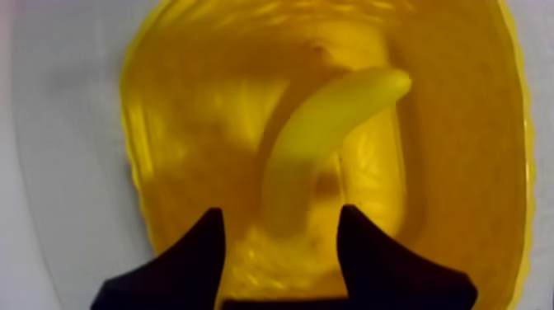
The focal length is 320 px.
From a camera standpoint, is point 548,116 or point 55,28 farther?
point 55,28

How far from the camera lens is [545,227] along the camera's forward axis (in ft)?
0.697

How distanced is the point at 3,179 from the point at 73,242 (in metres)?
0.165

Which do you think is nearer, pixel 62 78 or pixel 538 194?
pixel 538 194

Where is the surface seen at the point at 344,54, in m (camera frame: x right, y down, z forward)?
(0.048, -0.073, 0.215)

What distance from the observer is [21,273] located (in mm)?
318

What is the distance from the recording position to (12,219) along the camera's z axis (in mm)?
316

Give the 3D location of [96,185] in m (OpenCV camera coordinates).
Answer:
(-0.178, 0.027, 0.278)

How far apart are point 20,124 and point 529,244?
0.573 m

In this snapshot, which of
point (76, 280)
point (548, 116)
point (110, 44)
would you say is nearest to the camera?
point (548, 116)

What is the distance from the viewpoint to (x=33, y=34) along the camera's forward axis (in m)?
0.283

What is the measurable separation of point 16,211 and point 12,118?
0.124 meters

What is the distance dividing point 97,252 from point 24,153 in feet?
0.543

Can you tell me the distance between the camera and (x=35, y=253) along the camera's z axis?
311 millimetres

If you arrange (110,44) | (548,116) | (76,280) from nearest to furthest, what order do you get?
(548,116), (110,44), (76,280)

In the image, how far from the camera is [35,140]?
0.298m

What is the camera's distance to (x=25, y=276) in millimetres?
319

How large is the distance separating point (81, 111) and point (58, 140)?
0.163ft

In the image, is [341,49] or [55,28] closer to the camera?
[341,49]

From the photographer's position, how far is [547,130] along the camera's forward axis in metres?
0.205

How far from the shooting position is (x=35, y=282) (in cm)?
31.7

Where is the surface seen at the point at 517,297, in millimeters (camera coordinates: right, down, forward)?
(233, 135, 221)

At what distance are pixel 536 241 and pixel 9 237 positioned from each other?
625 millimetres
